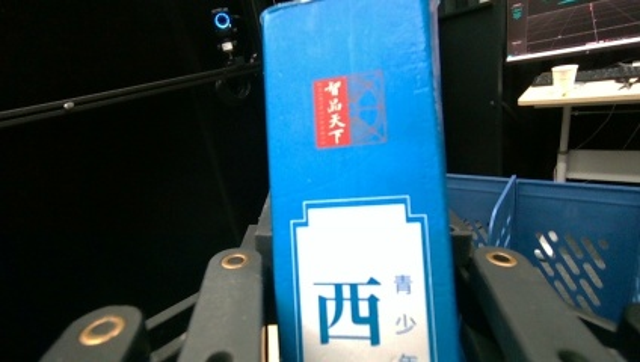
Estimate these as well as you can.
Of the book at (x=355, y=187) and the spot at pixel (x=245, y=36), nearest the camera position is the book at (x=355, y=187).
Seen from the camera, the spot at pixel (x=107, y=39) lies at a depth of 107 centimeters.
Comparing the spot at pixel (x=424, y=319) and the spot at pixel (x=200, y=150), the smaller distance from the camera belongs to the spot at pixel (x=424, y=319).
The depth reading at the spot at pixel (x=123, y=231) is 116 centimeters.
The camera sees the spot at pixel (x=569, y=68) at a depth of 118 centimeters.
